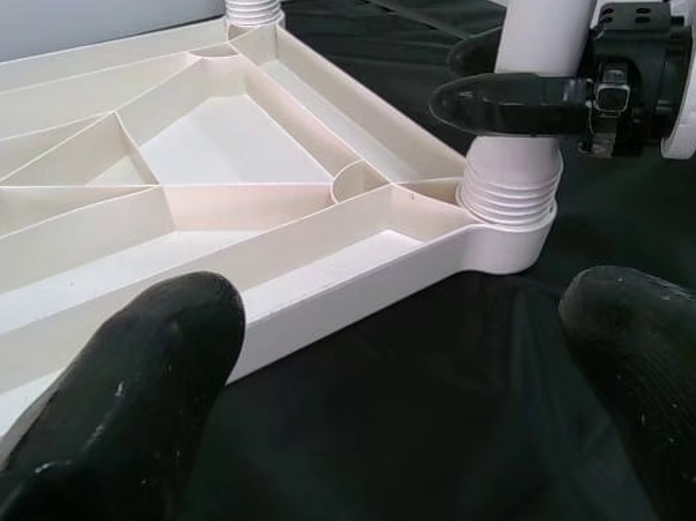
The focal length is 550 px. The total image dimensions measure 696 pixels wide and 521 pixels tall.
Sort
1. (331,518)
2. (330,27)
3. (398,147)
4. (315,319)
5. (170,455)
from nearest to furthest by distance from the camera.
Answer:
1. (170,455)
2. (331,518)
3. (315,319)
4. (398,147)
5. (330,27)

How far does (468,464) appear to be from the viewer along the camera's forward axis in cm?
19.9

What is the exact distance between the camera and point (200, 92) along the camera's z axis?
381mm

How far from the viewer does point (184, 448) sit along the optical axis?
74mm

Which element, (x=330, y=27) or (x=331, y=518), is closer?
(x=331, y=518)

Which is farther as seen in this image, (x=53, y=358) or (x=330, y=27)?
(x=330, y=27)

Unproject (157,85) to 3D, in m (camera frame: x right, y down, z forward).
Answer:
(-0.125, -0.115, 0.363)

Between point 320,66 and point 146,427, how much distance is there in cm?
35.8

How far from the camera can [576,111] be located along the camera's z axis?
0.204 m

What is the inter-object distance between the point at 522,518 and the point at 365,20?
48.1cm

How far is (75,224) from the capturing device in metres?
0.263

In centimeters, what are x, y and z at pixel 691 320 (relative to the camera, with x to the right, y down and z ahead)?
(4.4, 0.8, 6.9)

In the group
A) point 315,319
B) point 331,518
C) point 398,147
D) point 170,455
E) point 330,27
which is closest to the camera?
point 170,455

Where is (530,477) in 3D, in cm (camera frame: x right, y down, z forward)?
(6.5, 7.8, 19.5)

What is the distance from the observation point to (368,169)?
29.4 centimetres

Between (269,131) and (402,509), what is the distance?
24.4 centimetres

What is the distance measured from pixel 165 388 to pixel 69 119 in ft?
1.131

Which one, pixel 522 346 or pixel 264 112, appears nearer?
pixel 522 346

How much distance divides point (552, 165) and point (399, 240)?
0.082 metres

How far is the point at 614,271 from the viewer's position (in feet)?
0.284

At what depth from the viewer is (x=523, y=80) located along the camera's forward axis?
0.683 feet

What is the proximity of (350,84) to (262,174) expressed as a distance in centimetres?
9.7

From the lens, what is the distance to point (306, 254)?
268mm
